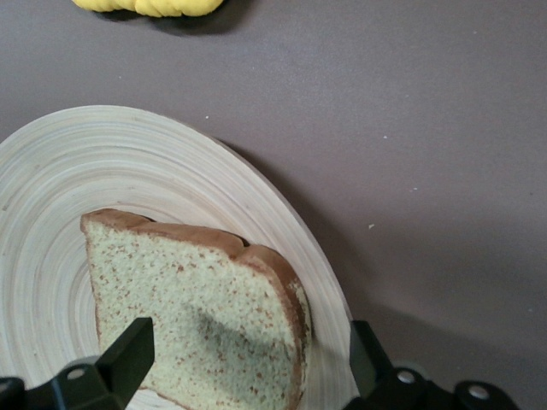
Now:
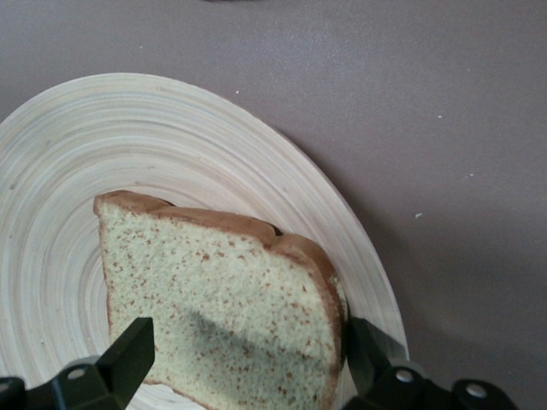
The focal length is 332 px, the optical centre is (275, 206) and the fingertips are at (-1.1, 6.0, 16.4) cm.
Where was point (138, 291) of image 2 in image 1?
[122, 302]
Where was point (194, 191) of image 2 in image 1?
[170, 209]
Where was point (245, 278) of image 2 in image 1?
[215, 287]
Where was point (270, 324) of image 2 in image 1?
[239, 328]
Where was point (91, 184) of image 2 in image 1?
[78, 204]
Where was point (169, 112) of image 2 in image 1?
[144, 139]
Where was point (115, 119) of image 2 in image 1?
[97, 145]
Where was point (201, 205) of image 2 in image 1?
[176, 221]
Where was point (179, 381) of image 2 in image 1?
[163, 385]
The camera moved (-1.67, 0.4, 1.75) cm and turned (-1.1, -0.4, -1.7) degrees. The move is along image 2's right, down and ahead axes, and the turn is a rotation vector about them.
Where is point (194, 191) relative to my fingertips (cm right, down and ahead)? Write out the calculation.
In image 1: (170, 209)
Lens distortion: small
With the camera's turn undone = (170, 209) rotated by (1.1, 0.4, 1.7) degrees = (173, 200)
Parallax in x = 173 - 194 = -21 px
Pixels from centre = 173 - 275 = -102 px
Depth = (focal length · move right - pixels from centre · move ahead) / parallax = (332 · (-1.67) - (-102) · 1.75) / (-21) = (-554.44 - (-178.5)) / (-21) = -375.94 / (-21) = 17.9 cm
Right of the camera = (x - centre x) · depth / focal length = (194 - 275) · 17.9 / 332 = -4.4 cm
Down from the camera = (y - centre y) · depth / focal length = (191 - 206) · 17.9 / 332 = -0.8 cm
From the fingertips = (right, down, depth) - fingertips = (-4.4, -0.8, 17.9) - (-1.1, 6.0, 16.4) = (-3.3, -6.8, 1.5) cm
If I closed now, would that point be between the fingertips? no
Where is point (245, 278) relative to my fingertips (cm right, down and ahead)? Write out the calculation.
In image 1: (215, 287)
Lens distortion: small
With the camera's turn undone = (215, 287) rotated by (1.1, 0.4, 1.7) degrees = (215, 278)
Parallax in x = 215 - 245 = -30 px
Pixels from centre = 215 - 275 = -60 px
Depth = (focal length · move right - pixels from centre · move ahead) / parallax = (332 · (-1.67) - (-60) · 1.75) / (-30) = (-554.44 - (-105)) / (-30) = -449.44 / (-30) = 15.0 cm
Right of the camera = (x - centre x) · depth / focal length = (245 - 275) · 15.0 / 332 = -1.4 cm
Down from the camera = (y - centre y) · depth / focal length = (278 - 206) · 15.0 / 332 = 3.3 cm
From the fingertips = (right, down, depth) - fingertips = (-1.4, 3.3, 15.0) - (-1.1, 6.0, 16.4) = (-0.3, -2.7, -1.4) cm
If I closed now, would that point be between the fingertips? no
